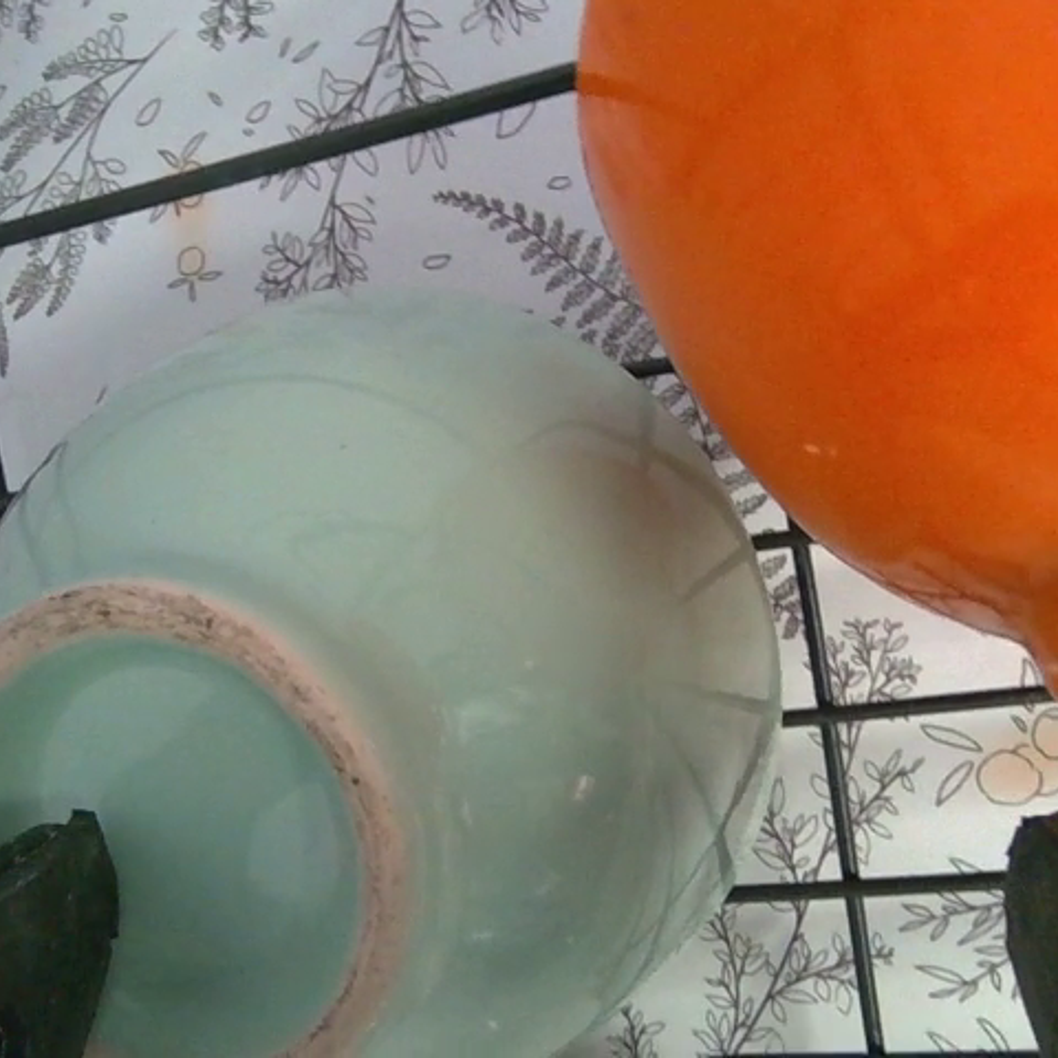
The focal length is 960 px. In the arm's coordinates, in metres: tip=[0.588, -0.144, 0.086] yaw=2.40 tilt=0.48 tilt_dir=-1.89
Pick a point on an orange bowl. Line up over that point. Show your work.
Orange bowl: at (1043, 243)
Where the gripper would land: (564, 856)
Offset right in the picture ~ 0.037 m
Offset up in the picture ~ 0.050 m
Picture right, in the arm's axes = (cos(yaw), sin(yaw)) = (cos(2.40), sin(2.40)) = (-0.737, 0.675)
Picture up, in the arm's axes = (-sin(yaw), cos(yaw)) = (-0.675, -0.737)
Move = offset right * picture right + offset up * picture up = 0.037 * (-0.737, 0.675) + 0.050 * (-0.675, -0.737) = (-0.061, -0.012) m
New position = tip + move = (0.588, -0.144) + (-0.061, -0.012) = (0.527, -0.156) m
Length of the move = sqrt((-0.061)**2 + (-0.012)**2) = 0.062 m
Lined up already (within 0.02 m)? 0.062 >= 0.02, so no
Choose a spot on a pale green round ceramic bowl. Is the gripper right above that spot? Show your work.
Pale green round ceramic bowl: at (366, 627)
Where the gripper would land: (564, 856)
Offset right in the picture ~ -0.016 m
Offset up in the picture ~ 0.025 m
Picture right, in the arm's axes = (cos(yaw), sin(yaw)) = (cos(2.40), sin(2.40)) = (-0.737, 0.675)
Picture up, in the arm's axes = (-sin(yaw), cos(yaw)) = (-0.675, -0.737)
Move = offset right * picture right + offset up * picture up = -0.016 * (-0.737, 0.675) + 0.025 * (-0.675, -0.737) = (-0.005, -0.029) m
New position = tip + move = (0.588, -0.144) + (-0.005, -0.029) = (0.583, -0.173) m
Length of the move = sqrt((-0.005)**2 + (-0.029)**2) = 0.029 m
Lined up (within 0.02 m)? 0.029 >= 0.02, so no
